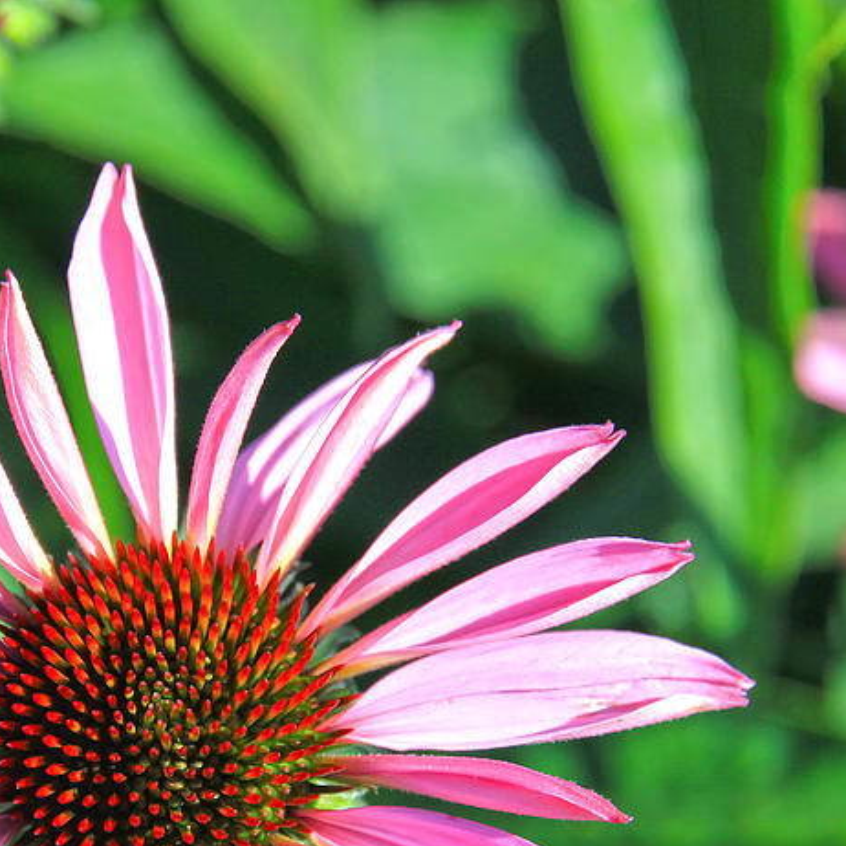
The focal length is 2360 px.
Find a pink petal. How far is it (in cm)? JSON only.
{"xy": [541, 691], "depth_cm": 18.9}
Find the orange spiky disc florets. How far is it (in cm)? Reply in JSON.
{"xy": [158, 718], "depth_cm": 21.4}
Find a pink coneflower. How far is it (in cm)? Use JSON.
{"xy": [149, 726], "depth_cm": 21.4}
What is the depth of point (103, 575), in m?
0.217
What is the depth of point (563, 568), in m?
0.190
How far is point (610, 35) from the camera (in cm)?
22.5
